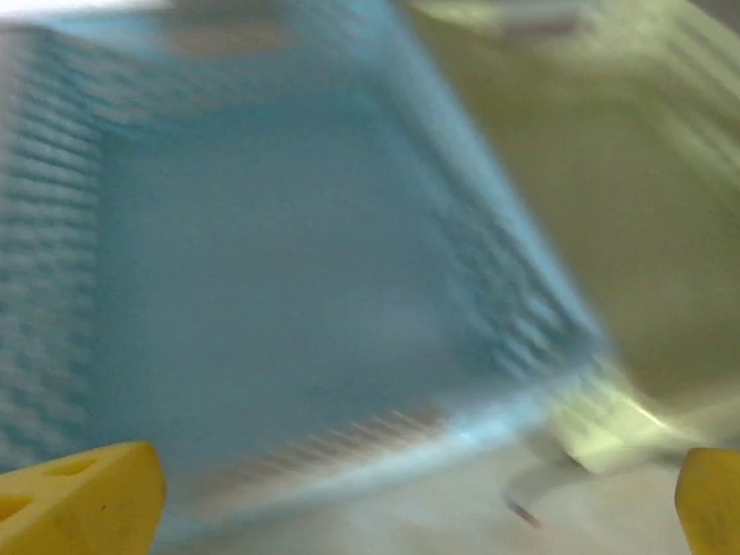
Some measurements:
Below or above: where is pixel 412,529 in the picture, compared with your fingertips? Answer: Pixel 412,529 appears below the fingertips in the picture.
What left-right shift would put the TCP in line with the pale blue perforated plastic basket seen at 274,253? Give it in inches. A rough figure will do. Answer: 3 in left, roughly.
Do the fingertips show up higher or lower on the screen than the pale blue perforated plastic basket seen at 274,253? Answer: The fingertips are lower in the image.
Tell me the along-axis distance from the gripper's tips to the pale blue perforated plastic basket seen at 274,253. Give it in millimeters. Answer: 205 mm ahead.
